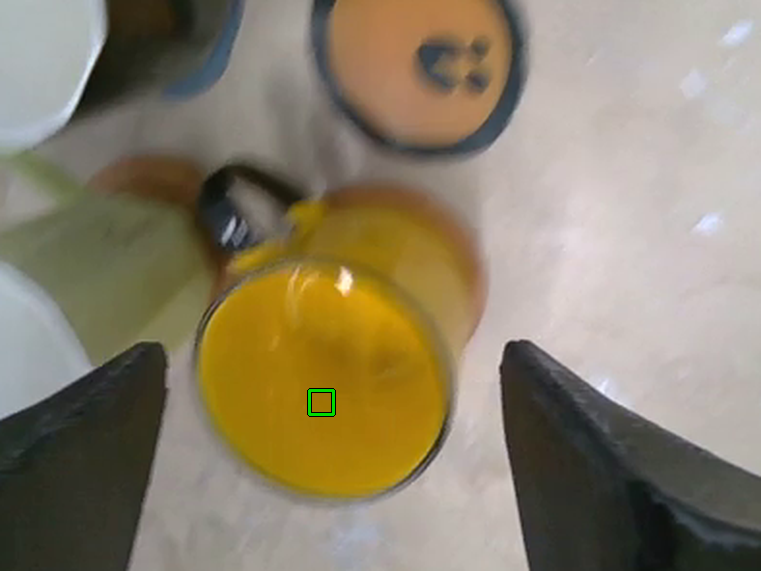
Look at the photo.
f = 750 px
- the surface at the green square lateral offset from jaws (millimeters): 10 left
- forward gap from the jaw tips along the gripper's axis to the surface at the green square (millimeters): 51
